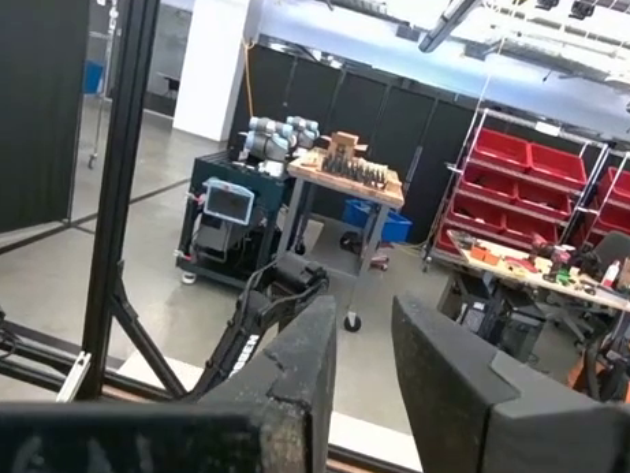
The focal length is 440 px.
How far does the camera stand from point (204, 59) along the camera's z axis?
16.299ft

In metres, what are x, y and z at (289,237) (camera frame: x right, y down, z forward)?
(-0.175, 0.005, 3.001)

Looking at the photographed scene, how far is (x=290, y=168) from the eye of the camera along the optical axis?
277.9 centimetres

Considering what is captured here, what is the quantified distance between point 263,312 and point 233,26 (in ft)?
16.324

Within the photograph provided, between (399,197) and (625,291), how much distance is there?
1.899m

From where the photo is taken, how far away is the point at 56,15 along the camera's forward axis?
8.913 ft

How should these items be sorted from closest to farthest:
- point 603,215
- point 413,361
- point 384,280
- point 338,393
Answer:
point 413,361, point 338,393, point 384,280, point 603,215

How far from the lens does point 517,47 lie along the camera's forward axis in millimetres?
4680

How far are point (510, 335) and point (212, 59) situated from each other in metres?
4.159

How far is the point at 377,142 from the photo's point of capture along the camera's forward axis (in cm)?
464.1

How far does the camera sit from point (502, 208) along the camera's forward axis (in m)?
4.377

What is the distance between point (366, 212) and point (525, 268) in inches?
56.06

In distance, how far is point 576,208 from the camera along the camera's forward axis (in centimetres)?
435.1

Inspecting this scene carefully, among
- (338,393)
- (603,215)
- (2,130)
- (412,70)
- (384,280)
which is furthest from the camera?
(412,70)

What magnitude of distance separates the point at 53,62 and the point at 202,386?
2.993 meters

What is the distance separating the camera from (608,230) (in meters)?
4.419

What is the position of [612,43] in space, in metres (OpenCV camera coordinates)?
(2.876, -1.866, 4.167)

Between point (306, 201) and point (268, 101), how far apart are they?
200.7cm

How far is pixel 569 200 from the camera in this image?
4.268 metres

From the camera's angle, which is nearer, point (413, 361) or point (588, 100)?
point (413, 361)

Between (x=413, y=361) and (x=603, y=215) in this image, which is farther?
(x=603, y=215)

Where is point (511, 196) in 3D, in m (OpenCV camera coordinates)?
(1.953, -0.400, 4.334)
